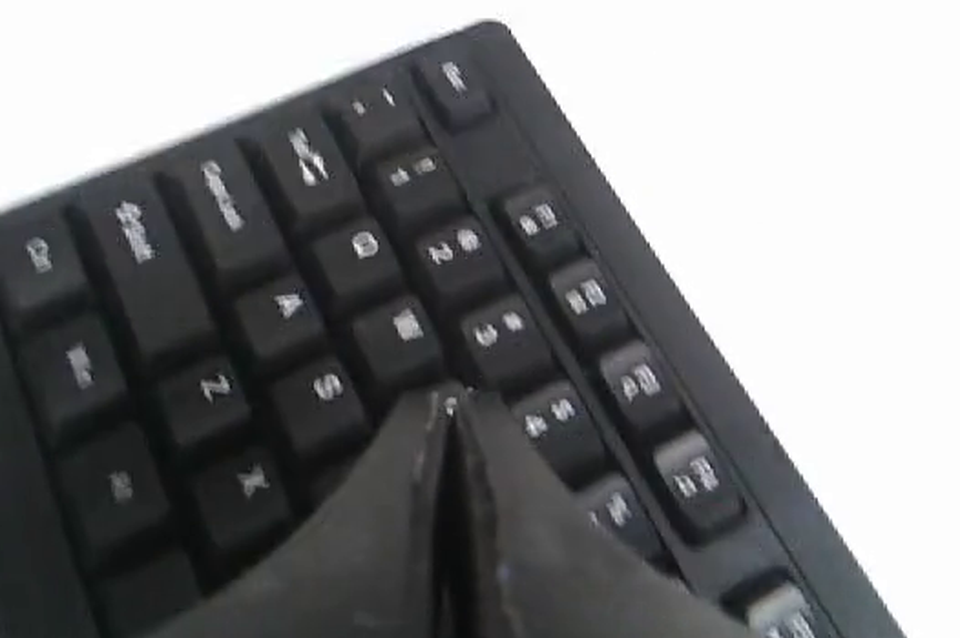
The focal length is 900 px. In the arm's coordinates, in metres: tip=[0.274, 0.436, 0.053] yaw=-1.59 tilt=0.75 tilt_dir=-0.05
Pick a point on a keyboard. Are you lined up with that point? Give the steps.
Keyboard: at (176, 341)
Spot straight below the gripper: (428, 543)
Offset right in the picture ≈ -0.050 m
Offset up in the picture ≈ 0.035 m
Picture right, in the arm's axes = (cos(yaw), sin(yaw)) = (cos(-1.59), sin(-1.59)) = (-0.019, -1.000)
Picture up, in the arm's axes = (-sin(yaw), cos(yaw)) = (1.000, -0.019)
Move = offset right · picture right + offset up · picture up = -0.050 · (-0.019, -1.000) + 0.035 · (1.000, -0.019) = (0.036, 0.049) m
Target = tip + move = (0.274, 0.436) + (0.036, 0.049) = (0.310, 0.485) m
Distance to move = √(0.036² + 0.049²) = 0.061 m
Lined up (within 0.02 m)? 0.061 ≥ 0.02, so no
